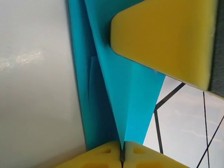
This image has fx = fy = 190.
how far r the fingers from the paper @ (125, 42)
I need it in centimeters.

5.4 cm

